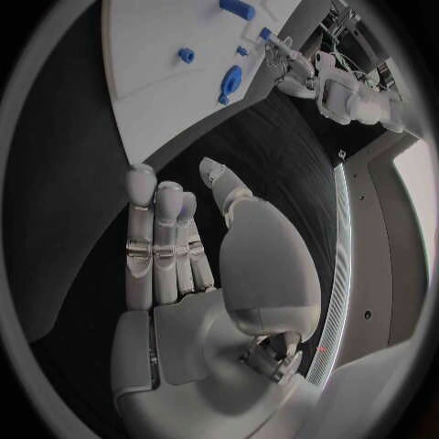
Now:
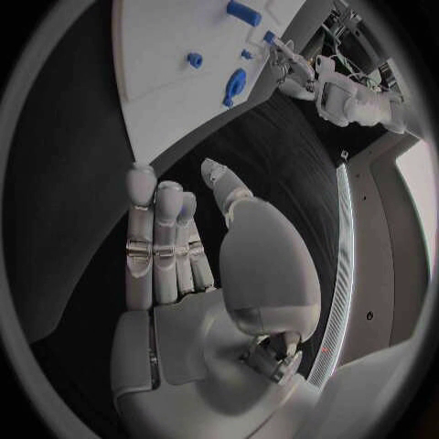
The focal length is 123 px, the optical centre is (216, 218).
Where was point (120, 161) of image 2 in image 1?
[112, 160]
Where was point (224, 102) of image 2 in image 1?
[219, 100]
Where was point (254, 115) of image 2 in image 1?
[251, 114]
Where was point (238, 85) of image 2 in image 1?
[233, 82]
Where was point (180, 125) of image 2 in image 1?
[174, 123]
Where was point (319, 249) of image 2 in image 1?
[317, 248]
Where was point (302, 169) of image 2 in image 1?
[300, 169]
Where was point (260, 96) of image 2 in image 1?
[257, 94]
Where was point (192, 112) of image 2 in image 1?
[186, 109]
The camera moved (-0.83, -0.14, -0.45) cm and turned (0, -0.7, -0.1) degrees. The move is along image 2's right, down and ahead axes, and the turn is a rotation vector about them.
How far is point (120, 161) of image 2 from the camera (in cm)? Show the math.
Match in image 1: (112, 160)
Lens distortion: too large to triangulate
Estimated depth ≈ 14.0 cm
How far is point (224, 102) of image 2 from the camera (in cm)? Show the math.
Match in image 1: (219, 100)
Lens distortion: too large to triangulate
Estimated depth ≈ 24.3 cm
